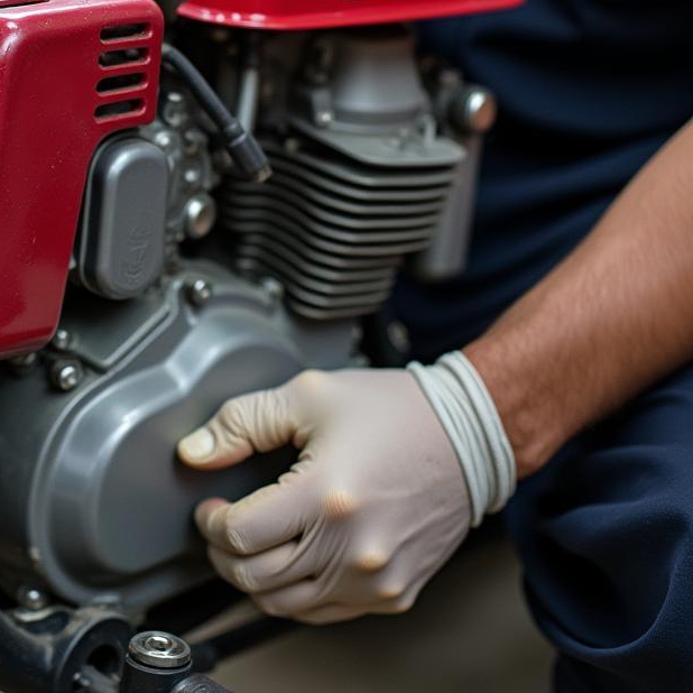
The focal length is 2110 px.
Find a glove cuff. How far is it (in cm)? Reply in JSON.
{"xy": [470, 431], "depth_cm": 105.1}
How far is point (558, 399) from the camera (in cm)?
106.5
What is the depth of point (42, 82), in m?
0.934
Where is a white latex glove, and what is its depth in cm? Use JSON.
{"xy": [353, 487], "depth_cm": 101.2}
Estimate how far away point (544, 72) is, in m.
1.249
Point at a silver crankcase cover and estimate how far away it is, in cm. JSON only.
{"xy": [127, 436], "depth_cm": 102.7}
